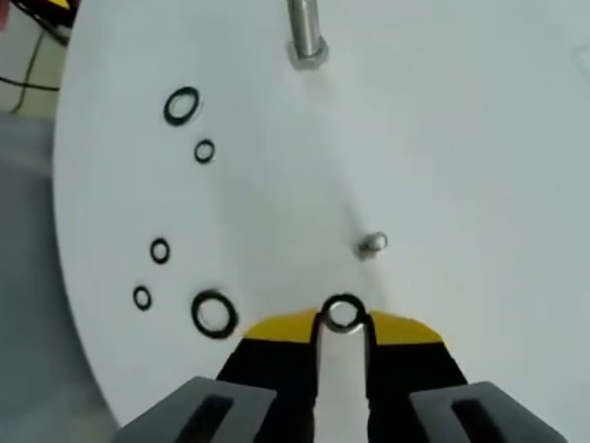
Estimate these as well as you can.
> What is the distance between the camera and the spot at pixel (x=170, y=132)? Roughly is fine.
0.22 metres
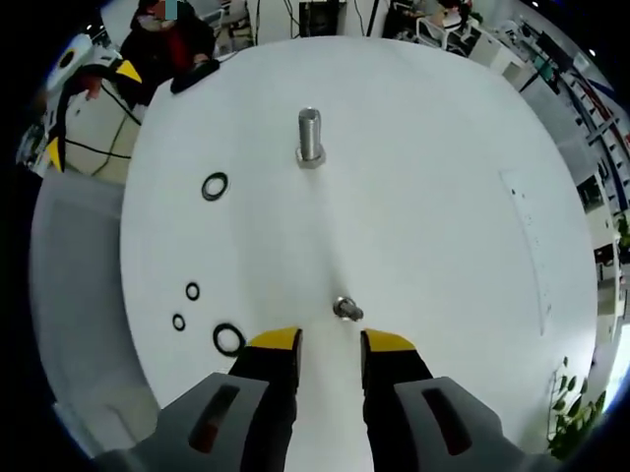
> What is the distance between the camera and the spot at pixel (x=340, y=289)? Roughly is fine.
0.19 metres
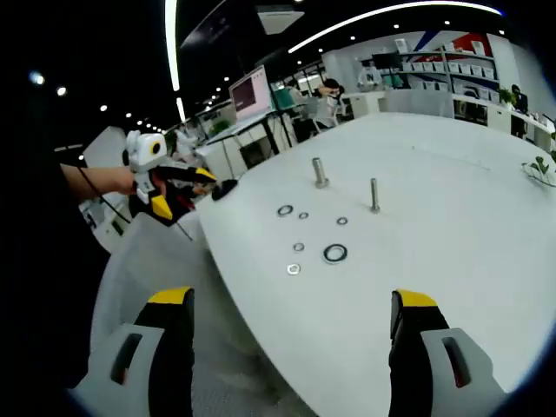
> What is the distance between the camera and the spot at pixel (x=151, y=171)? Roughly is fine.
0.32 metres
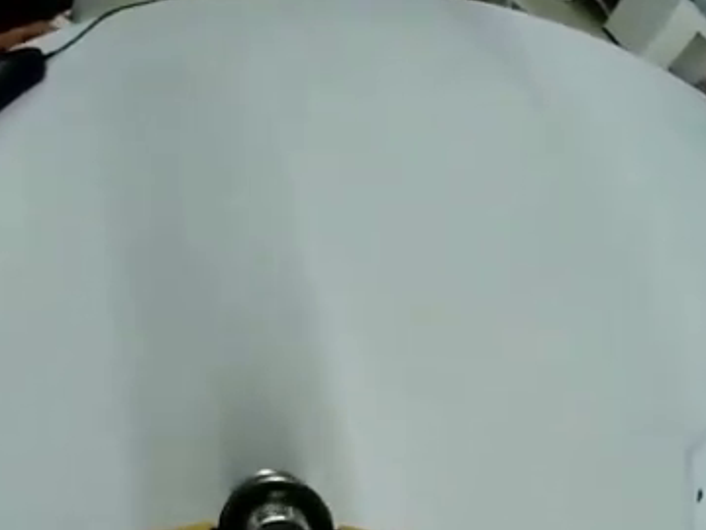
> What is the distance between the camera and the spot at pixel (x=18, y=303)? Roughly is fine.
0.16 metres
